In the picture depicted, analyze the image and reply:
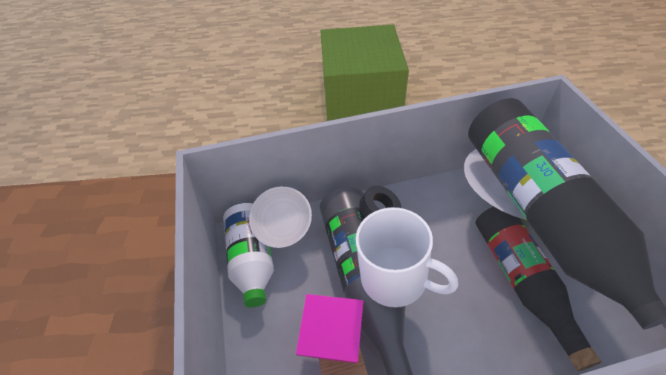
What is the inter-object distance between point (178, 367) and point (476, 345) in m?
0.374

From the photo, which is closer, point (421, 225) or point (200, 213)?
point (421, 225)

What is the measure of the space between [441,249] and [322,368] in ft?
0.867

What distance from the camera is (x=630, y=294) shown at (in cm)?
39.2

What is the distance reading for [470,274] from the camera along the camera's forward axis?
58.9cm

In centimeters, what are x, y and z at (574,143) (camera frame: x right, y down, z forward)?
(37.9, -6.8, 61.3)

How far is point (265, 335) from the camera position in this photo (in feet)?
1.784

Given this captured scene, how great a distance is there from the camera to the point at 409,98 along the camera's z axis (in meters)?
2.006

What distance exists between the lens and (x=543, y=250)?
610mm

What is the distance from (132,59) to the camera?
235.0 centimetres

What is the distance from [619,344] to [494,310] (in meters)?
0.158

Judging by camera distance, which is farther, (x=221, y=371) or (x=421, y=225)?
(x=221, y=371)

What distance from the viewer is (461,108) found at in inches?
23.89

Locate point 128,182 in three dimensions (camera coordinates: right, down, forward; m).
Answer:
(-0.386, -0.009, 0.741)

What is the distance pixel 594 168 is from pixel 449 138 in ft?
0.705

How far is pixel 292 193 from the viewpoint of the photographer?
59.6 cm

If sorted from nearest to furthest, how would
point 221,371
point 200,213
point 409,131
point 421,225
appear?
point 421,225 → point 221,371 → point 200,213 → point 409,131

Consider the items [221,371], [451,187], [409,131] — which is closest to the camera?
[221,371]

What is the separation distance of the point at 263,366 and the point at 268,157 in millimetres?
289

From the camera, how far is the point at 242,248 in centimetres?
55.8

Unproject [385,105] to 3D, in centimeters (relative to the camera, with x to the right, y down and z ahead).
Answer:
(24.3, -38.1, 181.9)

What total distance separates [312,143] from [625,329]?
0.500 m
